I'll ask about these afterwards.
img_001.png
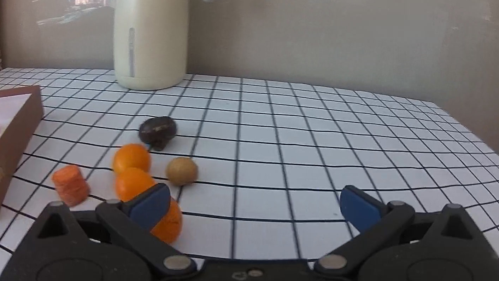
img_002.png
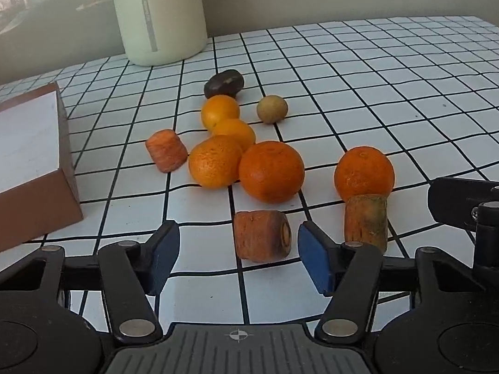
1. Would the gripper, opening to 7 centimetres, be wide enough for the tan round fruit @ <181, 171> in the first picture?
Yes.
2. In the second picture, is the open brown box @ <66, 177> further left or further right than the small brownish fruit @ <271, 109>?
left
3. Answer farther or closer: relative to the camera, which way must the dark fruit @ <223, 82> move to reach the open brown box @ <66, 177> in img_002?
closer
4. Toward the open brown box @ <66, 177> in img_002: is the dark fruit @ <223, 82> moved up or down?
down
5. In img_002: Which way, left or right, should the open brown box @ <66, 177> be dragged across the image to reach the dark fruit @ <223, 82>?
right
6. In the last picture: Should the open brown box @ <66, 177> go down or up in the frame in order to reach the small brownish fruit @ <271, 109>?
up
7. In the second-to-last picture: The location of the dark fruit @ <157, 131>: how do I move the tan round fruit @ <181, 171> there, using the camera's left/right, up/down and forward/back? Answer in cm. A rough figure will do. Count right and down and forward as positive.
[-4, -3, +4]
